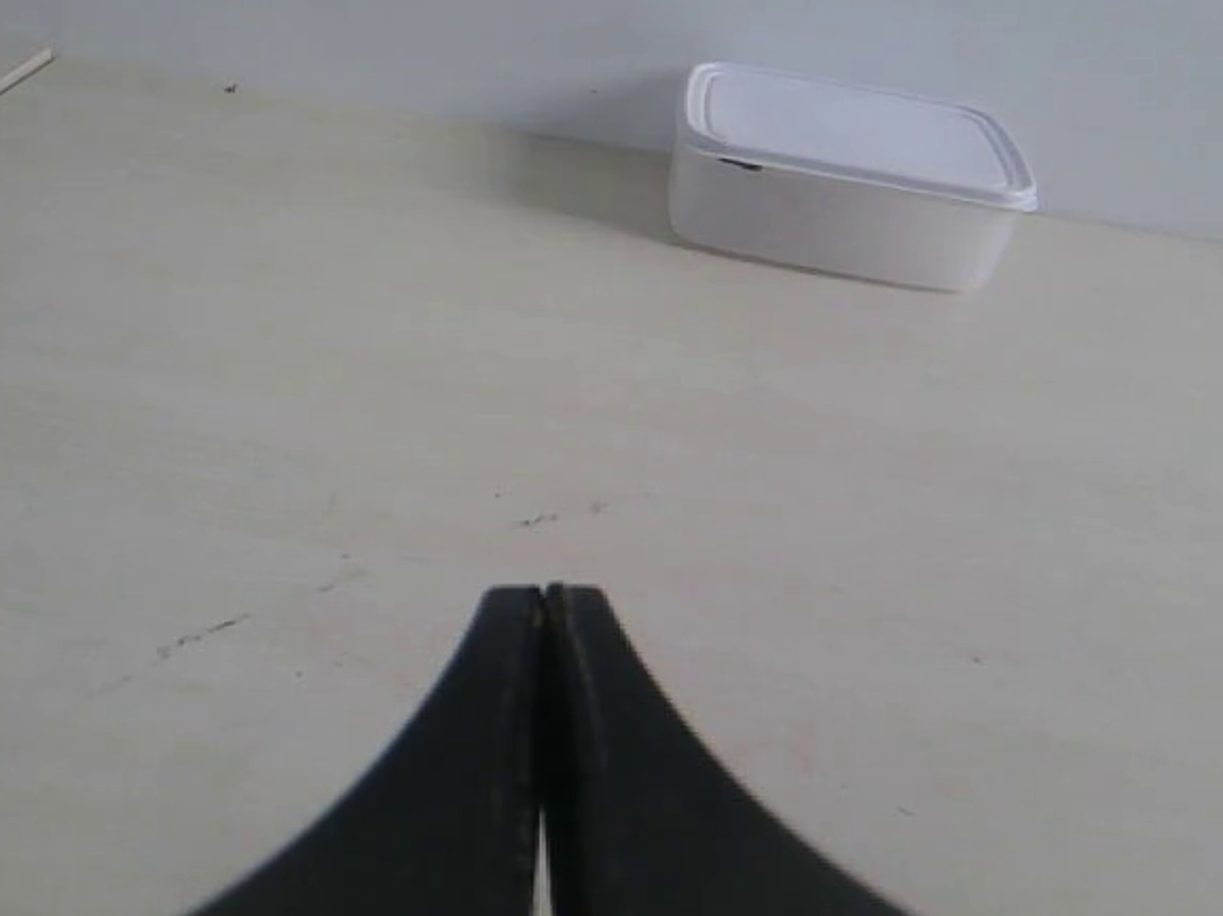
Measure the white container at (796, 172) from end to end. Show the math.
True size ≈ 17.3 cm
Edges: (675, 148), (1022, 212)
Apparent size = √((1022 − 675)² + (212 − 148)²) = 353 px
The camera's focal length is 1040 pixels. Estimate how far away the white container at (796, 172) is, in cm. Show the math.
Distance from the camera = focal length × true size / apparent size = 1040 × 17.3 / 353 = 51.0 cm
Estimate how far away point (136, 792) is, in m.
0.278
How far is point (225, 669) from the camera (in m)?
0.312
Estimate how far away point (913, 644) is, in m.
0.354
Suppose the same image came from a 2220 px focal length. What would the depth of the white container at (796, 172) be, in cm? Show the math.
Distance from the camera = focal length × true size / apparent size = 2220 × 17.3 / 353 = 108.8 cm
